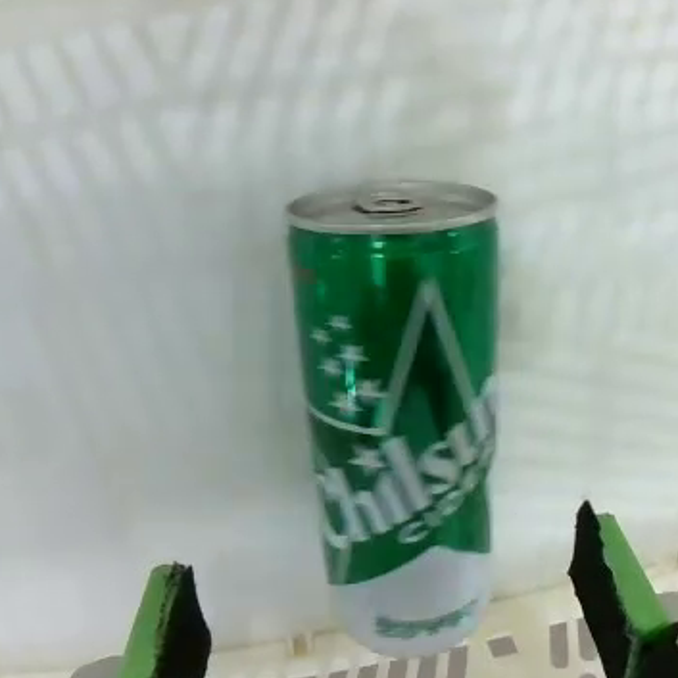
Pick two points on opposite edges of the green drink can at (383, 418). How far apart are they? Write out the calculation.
Real span ≈ 5.0 cm
Opposite edges: (308, 418), (496, 418)
Apparent span = 496 - 308 = 188 px
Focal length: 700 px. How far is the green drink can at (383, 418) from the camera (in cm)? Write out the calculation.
Depth = focal length × real span / apparent span = 700 × 5.0 / 188 = 18.6 cm
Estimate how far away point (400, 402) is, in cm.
16.9
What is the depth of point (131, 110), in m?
0.172
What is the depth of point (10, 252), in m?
0.183
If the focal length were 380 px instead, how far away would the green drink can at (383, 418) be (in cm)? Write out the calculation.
Depth = focal length × real span / apparent span = 380 × 5.0 / 188 = 10.1 cm
